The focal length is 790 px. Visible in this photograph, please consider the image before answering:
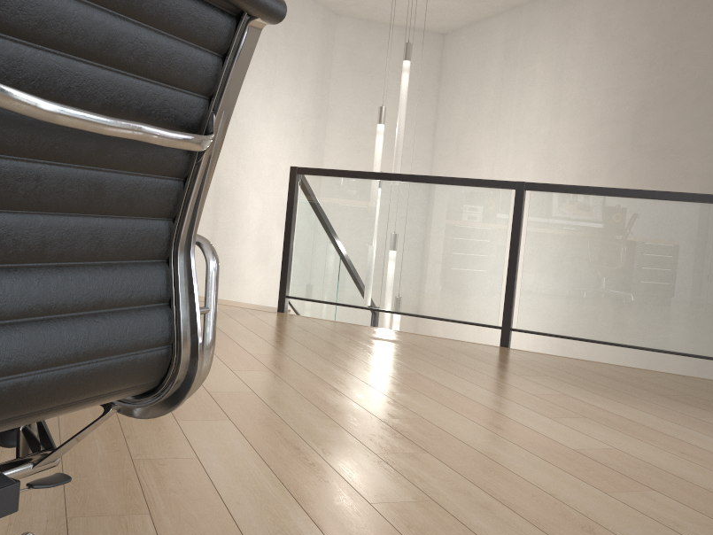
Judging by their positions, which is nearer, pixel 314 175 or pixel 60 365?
pixel 60 365

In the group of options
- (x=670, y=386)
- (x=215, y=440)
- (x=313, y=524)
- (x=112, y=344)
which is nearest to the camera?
(x=112, y=344)

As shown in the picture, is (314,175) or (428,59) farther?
(428,59)

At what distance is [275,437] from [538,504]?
817mm

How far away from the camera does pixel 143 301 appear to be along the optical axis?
103 centimetres

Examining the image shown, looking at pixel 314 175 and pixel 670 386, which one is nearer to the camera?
pixel 670 386

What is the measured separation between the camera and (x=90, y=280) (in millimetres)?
937

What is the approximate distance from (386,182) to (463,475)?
3.02 metres

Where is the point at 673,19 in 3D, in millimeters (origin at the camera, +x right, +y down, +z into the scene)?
(2123, -1660, 5299)

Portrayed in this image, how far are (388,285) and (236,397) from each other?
230 cm

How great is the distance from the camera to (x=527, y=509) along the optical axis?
2.06 m

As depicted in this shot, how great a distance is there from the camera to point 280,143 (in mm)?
7046

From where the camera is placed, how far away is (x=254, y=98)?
21.5 feet

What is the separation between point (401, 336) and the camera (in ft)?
15.9

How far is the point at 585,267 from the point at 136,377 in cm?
394

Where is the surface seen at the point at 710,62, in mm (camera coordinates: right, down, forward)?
(2226, -1291, 4993)

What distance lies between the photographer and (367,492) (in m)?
2.06

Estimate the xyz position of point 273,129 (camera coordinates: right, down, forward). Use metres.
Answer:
(-0.74, -1.22, 6.90)

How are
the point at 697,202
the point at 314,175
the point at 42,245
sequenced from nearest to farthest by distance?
the point at 42,245 → the point at 697,202 → the point at 314,175

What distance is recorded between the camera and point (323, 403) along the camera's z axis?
295cm

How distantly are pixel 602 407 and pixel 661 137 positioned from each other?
2667 millimetres

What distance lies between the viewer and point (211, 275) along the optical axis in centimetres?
113

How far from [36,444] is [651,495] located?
1767 mm
